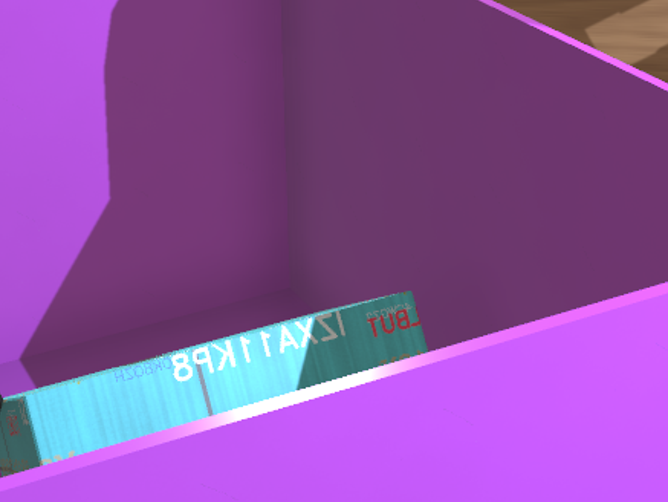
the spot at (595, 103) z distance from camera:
49.9 cm
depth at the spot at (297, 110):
72.9 cm
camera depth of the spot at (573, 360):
34.2 cm
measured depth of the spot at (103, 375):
52.4 cm
